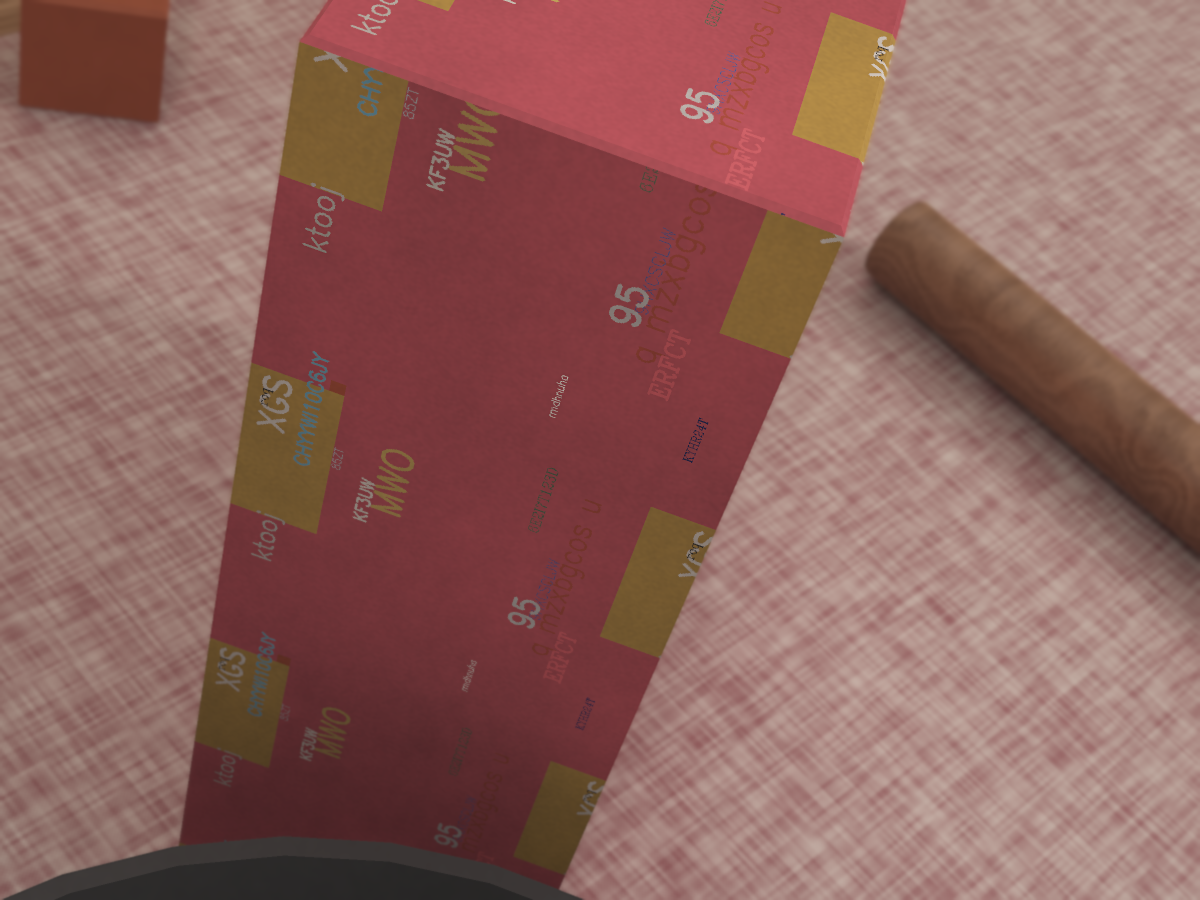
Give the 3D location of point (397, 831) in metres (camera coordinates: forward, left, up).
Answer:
(0.313, 0.033, -0.063)

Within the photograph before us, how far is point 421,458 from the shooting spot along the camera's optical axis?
0.252 metres

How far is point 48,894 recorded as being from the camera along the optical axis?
24.6cm

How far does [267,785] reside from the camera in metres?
0.314

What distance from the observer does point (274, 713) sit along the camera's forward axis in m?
0.299

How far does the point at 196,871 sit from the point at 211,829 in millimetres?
73

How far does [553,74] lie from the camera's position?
0.712ft

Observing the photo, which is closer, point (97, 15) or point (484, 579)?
point (484, 579)

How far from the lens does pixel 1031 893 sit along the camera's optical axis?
1.315ft

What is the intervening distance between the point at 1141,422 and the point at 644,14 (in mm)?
284

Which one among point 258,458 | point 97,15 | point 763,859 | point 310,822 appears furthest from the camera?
point 97,15

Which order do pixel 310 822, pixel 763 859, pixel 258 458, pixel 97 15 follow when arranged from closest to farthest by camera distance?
pixel 258 458, pixel 310 822, pixel 763 859, pixel 97 15

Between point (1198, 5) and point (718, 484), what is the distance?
508 mm

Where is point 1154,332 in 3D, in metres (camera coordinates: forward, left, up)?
(0.543, -0.159, 0.034)

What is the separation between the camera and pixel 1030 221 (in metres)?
0.565

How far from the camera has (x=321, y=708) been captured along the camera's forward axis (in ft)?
0.968

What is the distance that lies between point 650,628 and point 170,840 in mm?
142

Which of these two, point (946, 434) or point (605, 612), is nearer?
point (605, 612)

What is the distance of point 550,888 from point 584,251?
0.312 ft

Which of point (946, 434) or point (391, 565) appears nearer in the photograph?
point (391, 565)

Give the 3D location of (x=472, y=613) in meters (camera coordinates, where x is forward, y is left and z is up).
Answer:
(0.271, 0.018, -0.023)

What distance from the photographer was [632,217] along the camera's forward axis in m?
0.216
